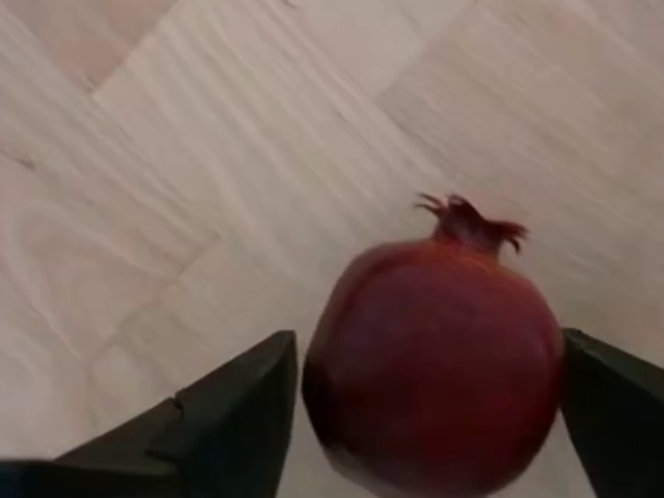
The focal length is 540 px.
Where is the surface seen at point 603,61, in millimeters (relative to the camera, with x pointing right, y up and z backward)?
(57, 39, -107)

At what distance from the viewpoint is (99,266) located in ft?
0.427

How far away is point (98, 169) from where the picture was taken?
131 millimetres

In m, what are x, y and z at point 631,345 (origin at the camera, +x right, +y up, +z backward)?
(0.062, -0.020, -0.105)

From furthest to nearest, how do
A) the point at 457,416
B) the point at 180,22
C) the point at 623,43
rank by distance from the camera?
the point at 180,22, the point at 623,43, the point at 457,416

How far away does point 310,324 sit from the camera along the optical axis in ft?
0.392

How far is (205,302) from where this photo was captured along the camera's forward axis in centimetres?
12.4

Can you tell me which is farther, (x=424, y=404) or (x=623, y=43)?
(x=623, y=43)

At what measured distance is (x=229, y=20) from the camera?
0.408 feet

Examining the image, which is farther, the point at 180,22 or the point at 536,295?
the point at 180,22

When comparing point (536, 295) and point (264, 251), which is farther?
point (264, 251)

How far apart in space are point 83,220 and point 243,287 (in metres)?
0.043

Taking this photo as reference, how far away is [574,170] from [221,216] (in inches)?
3.08

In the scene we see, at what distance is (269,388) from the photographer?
86 millimetres

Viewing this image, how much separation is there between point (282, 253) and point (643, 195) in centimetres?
7.8

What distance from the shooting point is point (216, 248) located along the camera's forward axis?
0.407 ft

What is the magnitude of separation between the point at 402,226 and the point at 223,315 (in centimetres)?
4.6

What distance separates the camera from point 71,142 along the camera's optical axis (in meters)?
0.132

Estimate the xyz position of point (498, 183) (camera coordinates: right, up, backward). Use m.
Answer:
(0.036, 0.014, -0.111)

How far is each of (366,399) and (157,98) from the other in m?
0.089

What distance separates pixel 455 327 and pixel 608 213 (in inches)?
2.11

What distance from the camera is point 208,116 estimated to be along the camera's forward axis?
125 millimetres

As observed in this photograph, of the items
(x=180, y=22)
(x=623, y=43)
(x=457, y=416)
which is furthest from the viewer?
(x=180, y=22)
